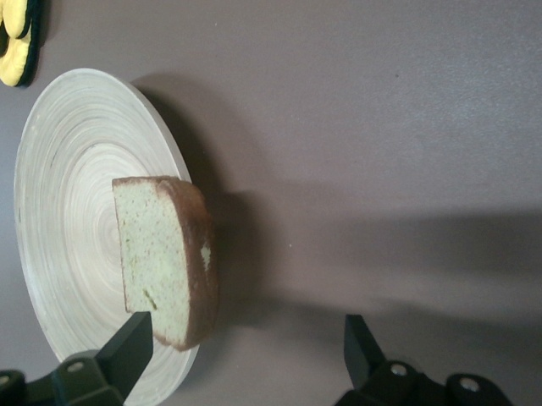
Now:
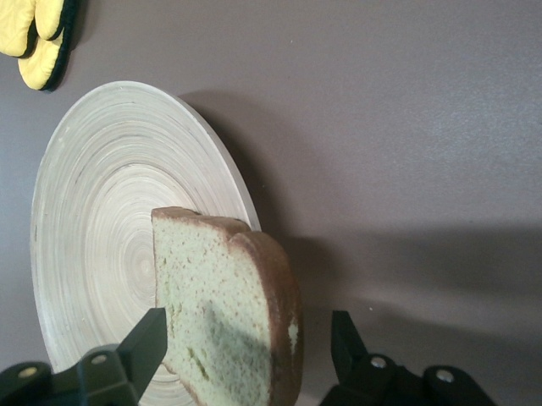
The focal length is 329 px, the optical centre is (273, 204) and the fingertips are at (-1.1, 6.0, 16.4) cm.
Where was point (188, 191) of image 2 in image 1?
[141, 162]
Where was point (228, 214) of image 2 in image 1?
[168, 174]
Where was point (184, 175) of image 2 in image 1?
[136, 148]
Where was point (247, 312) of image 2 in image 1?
[172, 243]
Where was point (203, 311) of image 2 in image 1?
[148, 254]
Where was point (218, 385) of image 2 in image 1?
[162, 310]
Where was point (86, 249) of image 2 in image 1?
[66, 226]
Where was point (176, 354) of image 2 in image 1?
[136, 299]
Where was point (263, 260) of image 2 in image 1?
[179, 198]
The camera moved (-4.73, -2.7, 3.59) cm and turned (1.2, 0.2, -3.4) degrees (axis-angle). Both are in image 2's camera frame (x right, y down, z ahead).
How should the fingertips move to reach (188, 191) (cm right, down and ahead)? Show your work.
Same point in image 1: (141, 162)
Lens distortion: small
Corrected for the turn = (141, 162) rotated by (-1.2, -0.2, 3.4) degrees = (143, 161)
Parallax in x = 143 − 188 = -45 px
Pixels from centre = 143 − 273 = -130 px
Depth = (focal length × move right − pixels from centre × move ahead) ÷ parallax = (329 × (-4.73) − (-130) × 3.59) ÷ (-45) = (-1556.17 − (-466.7)) ÷ (-45) = -1089.47 ÷ (-45) = 24.2 cm
Right of the camera = (x − centre x) × depth ÷ focal length = (188 − 273) × 24.2 ÷ 329 = -6.3 cm
Down from the camera = (y − centre y) × depth ÷ focal length = (191 − 204) × 24.2 ÷ 329 = -1.0 cm
From the fingertips = (right, down, depth) − fingertips = (-6.3, -1.0, 24.2) − (-1.1, 6.0, 16.4) = (-5.2, -7.0, 7.8) cm
If I closed now, would that point be between the fingertips? no
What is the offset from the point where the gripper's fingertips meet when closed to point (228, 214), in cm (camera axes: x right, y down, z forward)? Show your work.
Same point in image 1: (168, 174)
Lens distortion: small
Corrected for the turn = (168, 174) rotated by (-1.2, -0.2, 3.4) degrees = (169, 175)
Parallax in x = 169 − 228 = -59 px
Pixels from centre = 169 − 273 = -104 px
Depth = (focal length × move right − pixels from centre × move ahead) ÷ parallax = (329 × (-4.73) − (-104) × 3.59) ÷ (-59) = (-1556.17 − (-373.36)) ÷ (-59) = -1182.81 ÷ (-59) = 20.0 cm
Right of the camera = (x − centre x) × depth ÷ focal length = (228 − 273) × 20.0 ÷ 329 = -2.7 cm
Down from the camera = (y − centre y) × depth ÷ focal length = (214 − 204) × 20.0 ÷ 329 = 0.6 cm
From the fingertips = (right, down, depth) − fingertips = (-2.7, 0.6, 20.0) − (-1.1, 6.0, 16.4) = (-1.6, -5.4, 3.6) cm
If I closed now, would that point be between the fingertips? no
